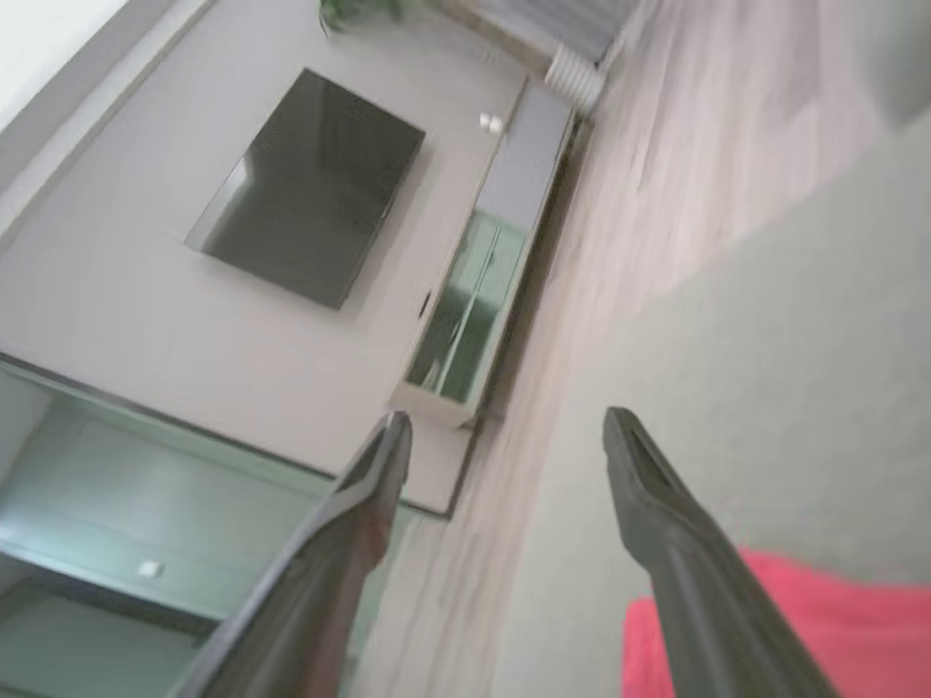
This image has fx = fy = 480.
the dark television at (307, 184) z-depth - 236.2 cm
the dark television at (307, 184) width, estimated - 72.4 cm
